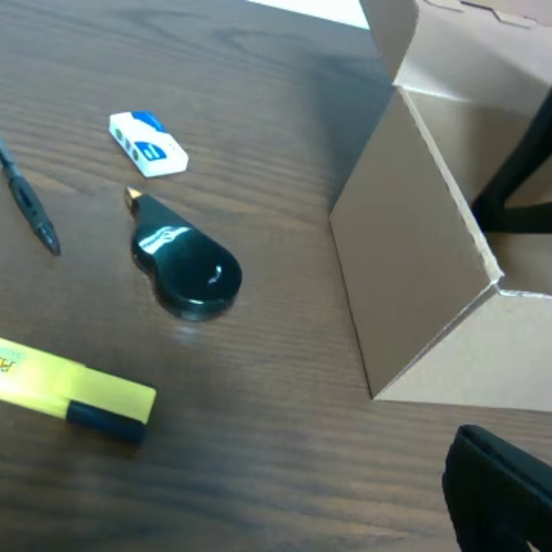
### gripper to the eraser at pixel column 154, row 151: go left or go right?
left

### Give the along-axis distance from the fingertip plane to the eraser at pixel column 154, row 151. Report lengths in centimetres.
24.7 centimetres

